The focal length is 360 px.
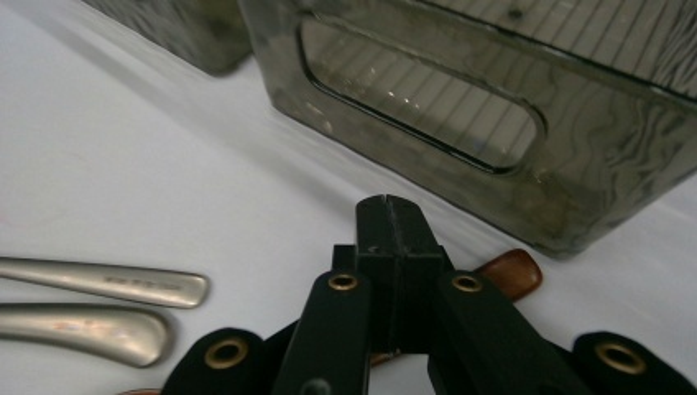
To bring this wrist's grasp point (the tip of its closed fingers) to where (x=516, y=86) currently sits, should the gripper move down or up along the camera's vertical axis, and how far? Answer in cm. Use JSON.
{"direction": "up", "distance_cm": 3.5}

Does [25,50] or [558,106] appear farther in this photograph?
[25,50]

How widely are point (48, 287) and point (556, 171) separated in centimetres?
18.1

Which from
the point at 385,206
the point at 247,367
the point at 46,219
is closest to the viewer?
the point at 247,367

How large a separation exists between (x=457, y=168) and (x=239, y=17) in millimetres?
130

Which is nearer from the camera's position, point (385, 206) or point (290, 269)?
point (385, 206)

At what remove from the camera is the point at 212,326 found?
0.12 m

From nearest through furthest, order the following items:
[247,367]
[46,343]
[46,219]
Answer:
[247,367] → [46,343] → [46,219]

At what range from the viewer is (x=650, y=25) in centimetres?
18.6

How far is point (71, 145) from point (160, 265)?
0.281ft

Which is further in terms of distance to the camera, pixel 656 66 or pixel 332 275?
pixel 656 66

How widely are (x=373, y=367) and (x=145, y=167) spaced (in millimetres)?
130

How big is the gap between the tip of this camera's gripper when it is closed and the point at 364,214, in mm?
22

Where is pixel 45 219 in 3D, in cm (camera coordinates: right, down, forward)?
(-12.8, 0.9, 15.0)

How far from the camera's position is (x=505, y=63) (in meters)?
0.08

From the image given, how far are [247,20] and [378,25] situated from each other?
6.2cm

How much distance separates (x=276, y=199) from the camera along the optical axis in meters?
0.15

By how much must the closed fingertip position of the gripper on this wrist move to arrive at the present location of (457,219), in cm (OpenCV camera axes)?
(3.4, 0.0, 2.6)

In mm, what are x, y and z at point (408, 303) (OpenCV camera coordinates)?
(13, 22, 76)

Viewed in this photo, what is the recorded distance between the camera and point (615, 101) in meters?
0.08

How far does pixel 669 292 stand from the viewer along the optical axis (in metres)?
0.12

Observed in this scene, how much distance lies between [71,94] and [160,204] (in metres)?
0.10

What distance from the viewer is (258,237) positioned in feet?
0.46

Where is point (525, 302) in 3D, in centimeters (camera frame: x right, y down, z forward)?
(6.1, 3.5, 12.2)

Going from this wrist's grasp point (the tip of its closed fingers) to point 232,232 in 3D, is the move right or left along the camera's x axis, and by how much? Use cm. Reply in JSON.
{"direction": "left", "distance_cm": 5.4}

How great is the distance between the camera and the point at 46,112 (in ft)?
0.60

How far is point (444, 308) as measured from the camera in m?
0.07
